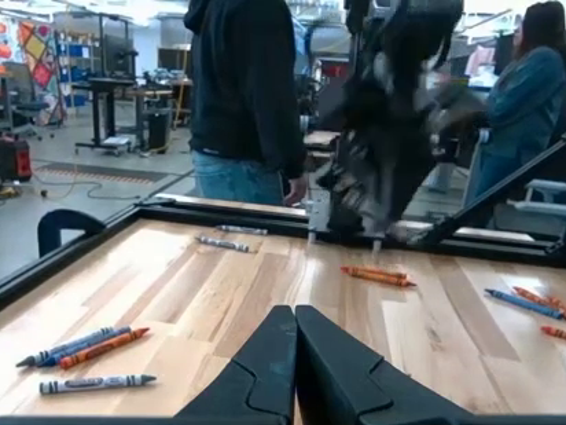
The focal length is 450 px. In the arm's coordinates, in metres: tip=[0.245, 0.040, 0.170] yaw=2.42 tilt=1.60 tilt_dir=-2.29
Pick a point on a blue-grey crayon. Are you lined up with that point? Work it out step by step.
Blue-grey crayon: pixel (125, 380)
Where the gripper would land if it went straight down: below the picture
Offset right in the picture ≈ -0.110 m
Offset up in the picture ≈ 0.223 m
Picture right, in the arm's axes = (cos(yaw), sin(yaw)) = (cos(2.42), sin(2.42)) = (-0.751, 0.661)
Picture up, in the arm's axes = (-sin(yaw), cos(yaw)) = (-0.661, -0.751)
Move = offset right × picture right + offset up × picture up = -0.110 × (-0.751, 0.661) + 0.223 × (-0.661, -0.751) = (-0.065, -0.240) m
Target = tip + move = (0.245, 0.040) + (-0.065, -0.240) = (0.180, -0.200) m
Length of the move = √((-0.065)² + (-0.240)²) = 0.249 m
Lined up (within 0.02 m)? 0.249 ≥ 0.02, so no
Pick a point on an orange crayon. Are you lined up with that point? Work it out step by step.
Orange crayon: pixel (120, 341)
Where the gripper would land if it went straight down: below the picture
Offset right in the picture ≈ -0.132 m
Offset up in the picture ≈ 0.281 m
Picture right, in the arm's axes = (cos(yaw), sin(yaw)) = (cos(2.42), sin(2.42)) = (-0.751, 0.661)
Picture up, in the arm's axes = (-sin(yaw), cos(yaw)) = (-0.661, -0.751)
Move = offset right × picture right + offset up × picture up = -0.132 × (-0.751, 0.661) + 0.281 × (-0.661, -0.751) = (-0.087, -0.298) m
Target = tip + move = (0.245, 0.040) + (-0.087, -0.298) = (0.158, -0.258) m
Length of the move = √((-0.087)² + (-0.298)²) = 0.310 m
Lined up (within 0.02 m)? 0.310 ≥ 0.02, so no
